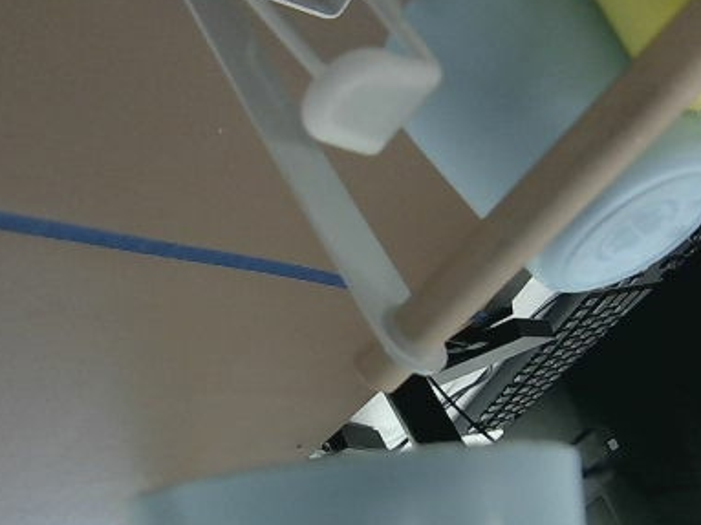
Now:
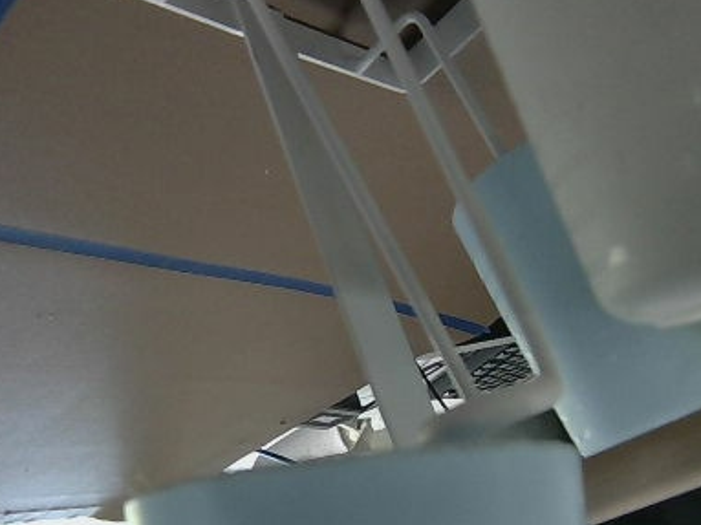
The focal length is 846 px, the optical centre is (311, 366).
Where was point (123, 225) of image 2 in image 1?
[94, 201]
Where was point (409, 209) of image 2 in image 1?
[372, 169]
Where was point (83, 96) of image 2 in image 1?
[30, 49]
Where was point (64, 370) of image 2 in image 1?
[66, 384]
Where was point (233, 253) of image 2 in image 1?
[208, 231]
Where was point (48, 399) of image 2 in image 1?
[55, 423]
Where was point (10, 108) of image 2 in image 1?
out of view
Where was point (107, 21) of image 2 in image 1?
out of view
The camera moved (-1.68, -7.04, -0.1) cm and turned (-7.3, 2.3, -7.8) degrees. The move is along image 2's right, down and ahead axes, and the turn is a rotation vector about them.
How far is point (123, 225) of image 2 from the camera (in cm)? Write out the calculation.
Same point in image 1: (94, 201)
Lens distortion: small
Corrected for the turn = (94, 201) rotated by (7.3, -2.3, 7.8) degrees = (82, 51)
Parallax in y = 51 - 225 = -174 px
Pixels from centre = 51 - 366 = -315 px
Depth = (focal length × move down - pixels from centre × move ahead) / parallax = (846 × (-7.04) - (-315) × (-0.1)) / (-174) = (-5955.84 - 31.5) / (-174) = -5987.34 / (-174) = 34.4 cm
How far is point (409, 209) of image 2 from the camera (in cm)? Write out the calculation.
Same point in image 1: (372, 169)
Lens distortion: small
Corrected for the turn = (372, 169) rotated by (7.3, -2.3, 7.8) degrees = (374, 61)
Parallax in y = 61 - 209 = -148 px
Pixels from centre = 61 - 366 = -305 px
Depth = (focal length × move down - pixels from centre × move ahead) / parallax = (846 × (-7.04) - (-305) × (-0.1)) / (-148) = (-5955.84 - 30.5) / (-148) = -5986.34 / (-148) = 40.4 cm
